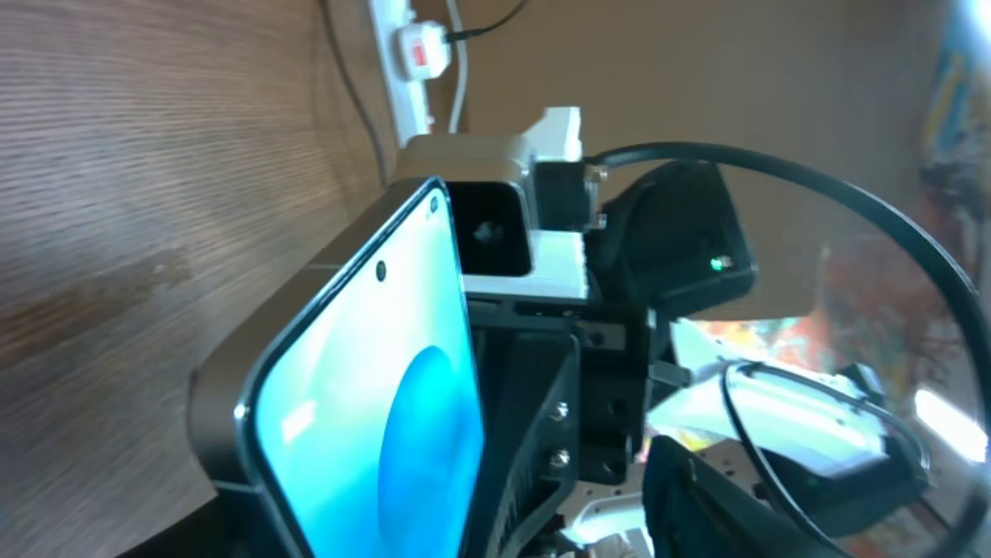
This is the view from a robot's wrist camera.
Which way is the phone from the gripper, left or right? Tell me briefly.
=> The phone is positioned to the gripper's left.
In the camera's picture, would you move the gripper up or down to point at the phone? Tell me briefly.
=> In the gripper's camera frame, the direction toward the phone is up.
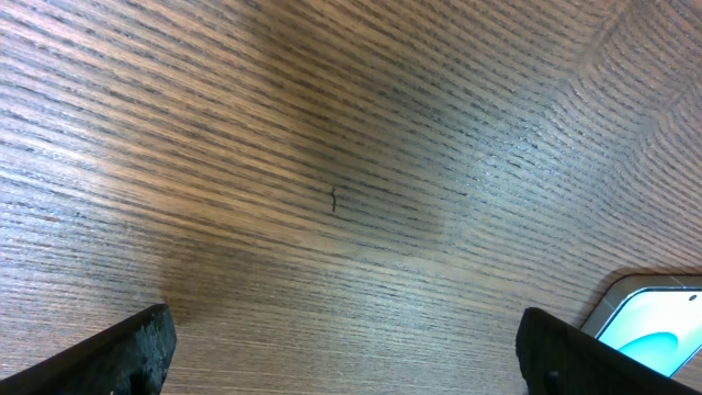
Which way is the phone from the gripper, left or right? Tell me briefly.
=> The phone is positioned to the gripper's right.
